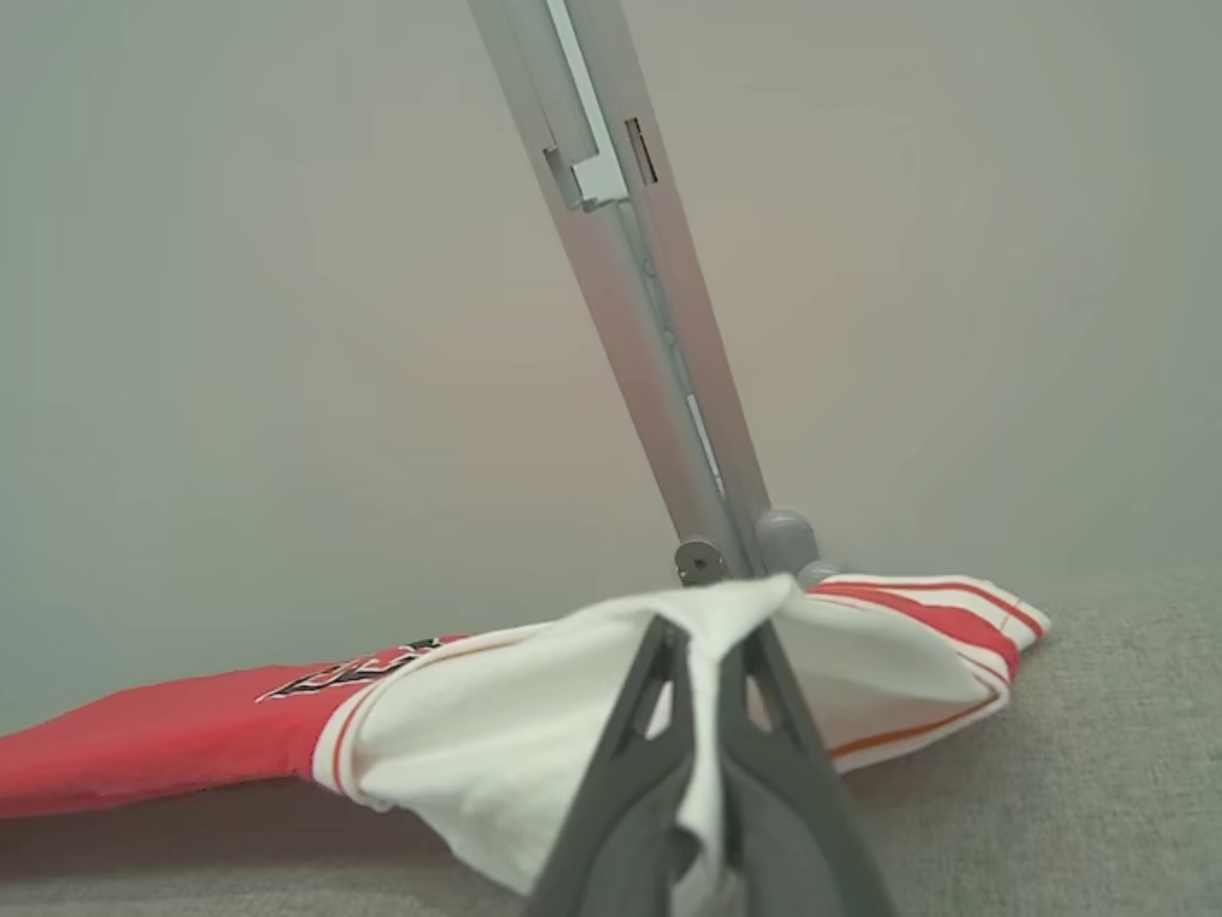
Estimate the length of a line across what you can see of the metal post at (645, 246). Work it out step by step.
True span ≈ 7.3 cm
Edge pixels: (574, 273), (689, 230)
Span in the image = sqrt((689 - 574)^2 + (273 - 230)^2) = 123 px
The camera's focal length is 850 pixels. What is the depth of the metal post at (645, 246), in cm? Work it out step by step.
Depth = focal length * true span / span in the image = 850 * 7.3 / 123 = 50.4 cm
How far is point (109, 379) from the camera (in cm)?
62.5
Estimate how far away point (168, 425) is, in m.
0.64
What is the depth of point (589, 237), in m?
0.50
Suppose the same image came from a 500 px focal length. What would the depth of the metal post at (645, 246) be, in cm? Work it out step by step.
Depth = focal length * true span / span in the image = 500 * 7.3 / 123 = 29.7 cm
